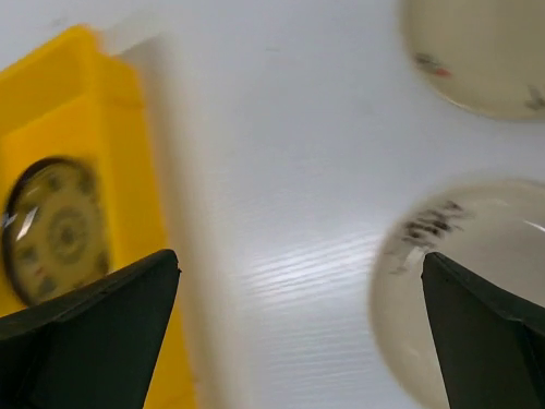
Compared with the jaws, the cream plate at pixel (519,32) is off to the right.
